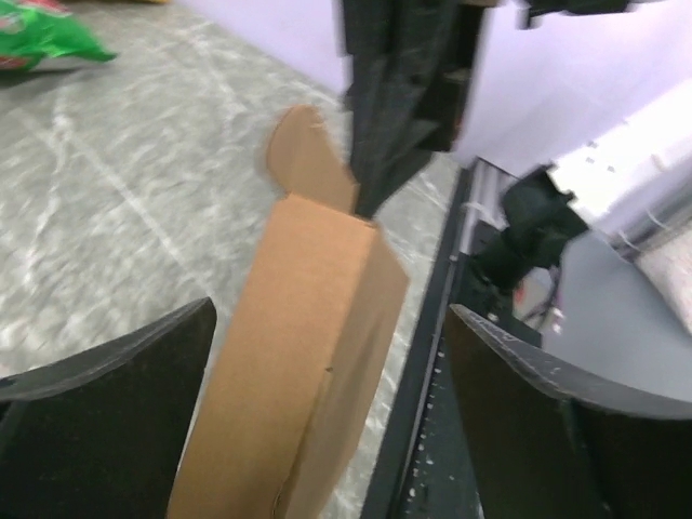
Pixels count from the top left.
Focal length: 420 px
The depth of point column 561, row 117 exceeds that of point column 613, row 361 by 12.4 cm.
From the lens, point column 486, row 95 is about 67.8 cm away.
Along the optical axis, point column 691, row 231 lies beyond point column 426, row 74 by 43.4 cm.
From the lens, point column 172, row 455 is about 11.8 cm away.
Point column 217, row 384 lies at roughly 11.4 cm from the camera.
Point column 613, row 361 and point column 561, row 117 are 37.9 cm apart.
